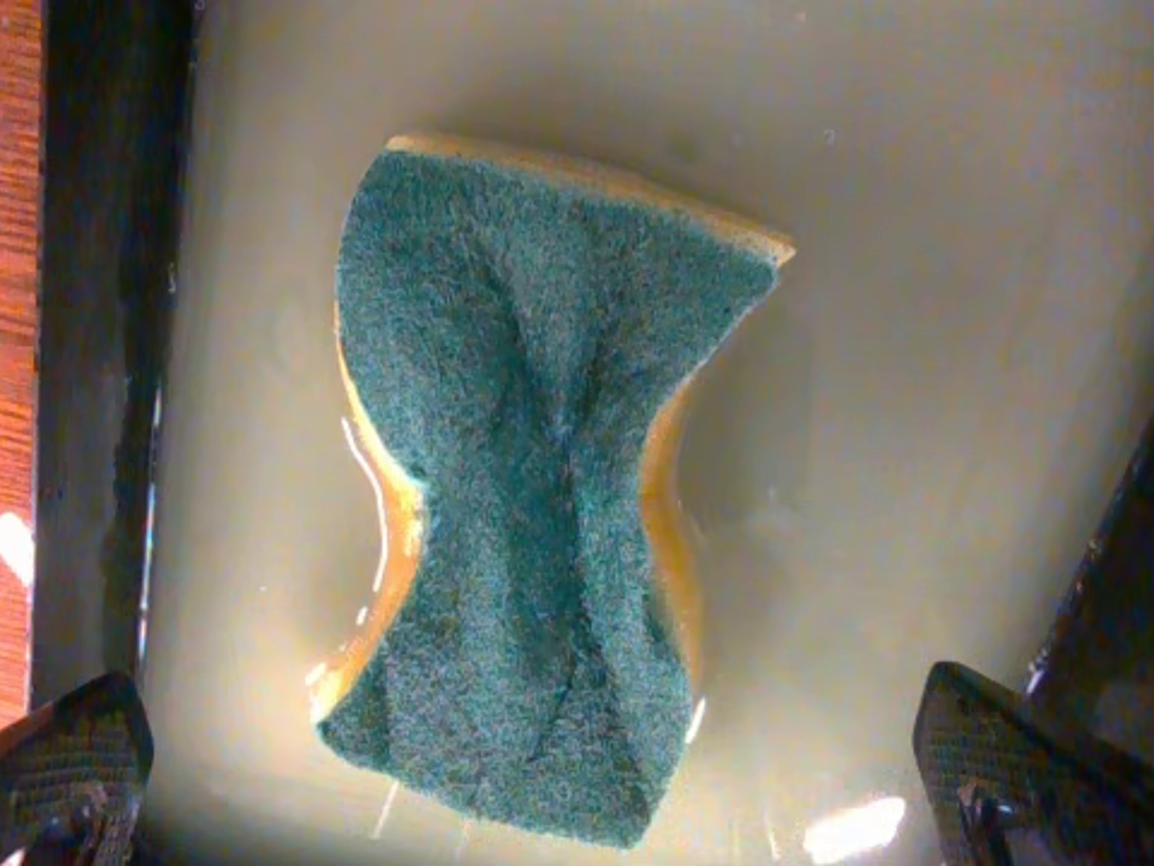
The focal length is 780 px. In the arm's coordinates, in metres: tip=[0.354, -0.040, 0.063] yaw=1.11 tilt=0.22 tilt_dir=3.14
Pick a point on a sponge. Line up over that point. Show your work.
Sponge: at (525, 484)
Where the gripper would land: (561, 576)
Offset right in the image ≈ -0.007 m
Offset up in the image ≈ 0.017 m
Image right, in the arm's axes = (cos(yaw), sin(yaw)) = (cos(1.11), sin(1.11)) = (0.445, 0.896)
Image up, in the arm's axes = (-sin(yaw), cos(yaw)) = (-0.896, 0.445)
Move = offset right × image right + offset up × image up = -0.007 × (0.445, 0.896) + 0.017 × (-0.896, 0.445) = (-0.018, 0.001) m
Target = tip + move = (0.354, -0.040) + (-0.018, 0.001) = (0.336, -0.039) m
Distance to move = √((-0.018)² + 0.001²) = 0.018 m
Already lined up (within 0.02 m)? 0.018 < 0.02, so yes
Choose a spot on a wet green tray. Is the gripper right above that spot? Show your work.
Wet green tray: at (924, 362)
Where the gripper would land: (561, 576)
Offset right in the image ≈ 0.066 m
Offset up in the image ≈ 0.034 m
Image right, in the arm's axes = (cos(yaw), sin(yaw)) = (cos(1.11), sin(1.11)) = (0.445, 0.896)
Image up, in the arm's axes = (-sin(yaw), cos(yaw)) = (-0.896, 0.445)
Move = offset right × image right + offset up × image up = 0.066 × (0.445, 0.896) + 0.034 × (-0.896, 0.445) = (-0.001, 0.074) m
Target = tip + move = (0.354, -0.040) + (-0.001, 0.074) = (0.353, 0.034) m
Distance to move = √((-0.001)² + 0.074²) = 0.074 m
Lined up (within 0.02 m)? 0.074 ≥ 0.02, so no
